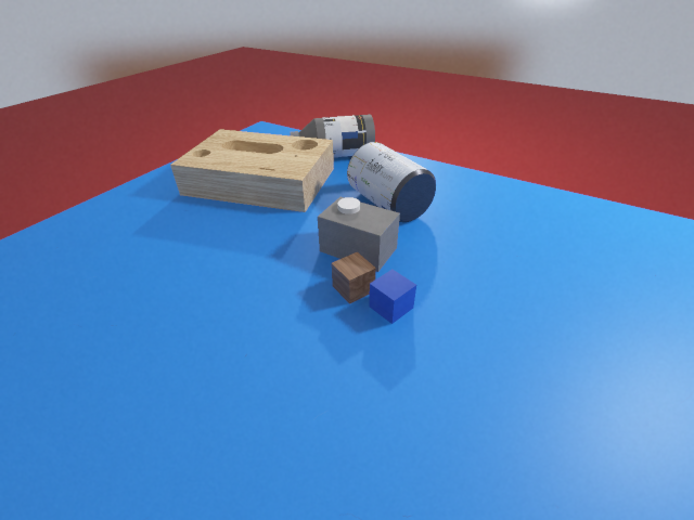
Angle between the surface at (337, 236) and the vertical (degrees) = 0°
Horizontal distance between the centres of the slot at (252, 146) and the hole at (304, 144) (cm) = 8.0cm
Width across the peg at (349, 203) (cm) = 2.6cm
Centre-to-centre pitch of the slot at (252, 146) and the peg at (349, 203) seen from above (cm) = 23.5cm
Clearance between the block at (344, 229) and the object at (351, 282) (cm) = 1.6cm
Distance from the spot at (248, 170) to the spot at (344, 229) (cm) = 18.9cm
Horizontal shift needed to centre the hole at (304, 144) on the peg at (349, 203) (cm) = 20.1cm
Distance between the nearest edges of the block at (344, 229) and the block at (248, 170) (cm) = 6.7cm
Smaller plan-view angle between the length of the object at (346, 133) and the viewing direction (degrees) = 80°
